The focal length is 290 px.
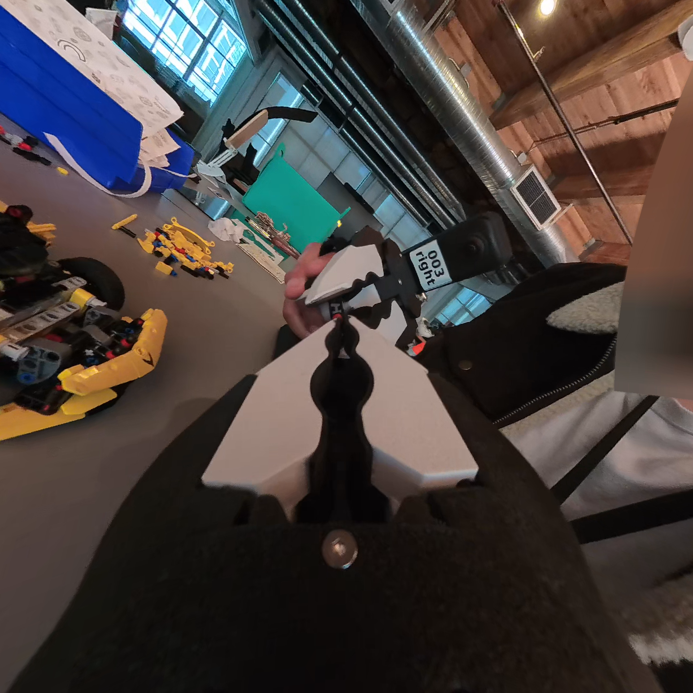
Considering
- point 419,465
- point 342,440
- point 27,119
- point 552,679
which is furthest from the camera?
point 27,119

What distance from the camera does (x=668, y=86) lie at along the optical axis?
2298 millimetres

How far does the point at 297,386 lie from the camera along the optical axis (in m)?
0.09

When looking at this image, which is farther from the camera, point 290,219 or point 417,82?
point 417,82

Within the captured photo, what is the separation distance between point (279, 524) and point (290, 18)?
680.2cm

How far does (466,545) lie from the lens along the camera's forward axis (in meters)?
0.05

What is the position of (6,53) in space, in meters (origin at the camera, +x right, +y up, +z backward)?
(-0.387, 0.333, -0.331)

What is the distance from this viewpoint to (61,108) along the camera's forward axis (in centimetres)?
35.8

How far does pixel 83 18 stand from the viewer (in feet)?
1.43

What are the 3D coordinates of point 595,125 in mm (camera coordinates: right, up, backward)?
(2499, 2217, -2916)

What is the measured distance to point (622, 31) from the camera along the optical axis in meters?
2.24

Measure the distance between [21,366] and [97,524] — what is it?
0.271 ft

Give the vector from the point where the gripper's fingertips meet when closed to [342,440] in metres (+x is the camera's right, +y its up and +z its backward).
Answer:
(-0.004, -0.106, -0.131)

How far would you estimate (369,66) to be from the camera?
4414 millimetres

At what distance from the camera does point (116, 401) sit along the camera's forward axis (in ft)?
0.55

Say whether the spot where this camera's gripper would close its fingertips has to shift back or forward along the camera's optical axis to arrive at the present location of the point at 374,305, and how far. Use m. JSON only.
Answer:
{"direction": "forward", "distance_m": 0.068}

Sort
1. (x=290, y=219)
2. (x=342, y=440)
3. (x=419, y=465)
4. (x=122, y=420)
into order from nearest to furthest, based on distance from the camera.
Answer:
(x=419, y=465) → (x=122, y=420) → (x=342, y=440) → (x=290, y=219)

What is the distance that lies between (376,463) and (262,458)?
27 mm

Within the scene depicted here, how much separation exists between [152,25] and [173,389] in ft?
23.87

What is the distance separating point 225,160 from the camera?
1.41 metres

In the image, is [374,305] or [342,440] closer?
[374,305]

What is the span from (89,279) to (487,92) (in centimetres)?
482.7

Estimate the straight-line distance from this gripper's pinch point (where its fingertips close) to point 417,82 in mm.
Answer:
4034

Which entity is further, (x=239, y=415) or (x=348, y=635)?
(x=239, y=415)

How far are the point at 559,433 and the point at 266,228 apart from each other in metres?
1.14

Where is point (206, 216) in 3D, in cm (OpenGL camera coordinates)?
(-32.6, 30.4, -67.8)

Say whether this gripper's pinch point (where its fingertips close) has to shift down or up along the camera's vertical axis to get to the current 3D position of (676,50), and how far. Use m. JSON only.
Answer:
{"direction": "up", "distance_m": 1.833}
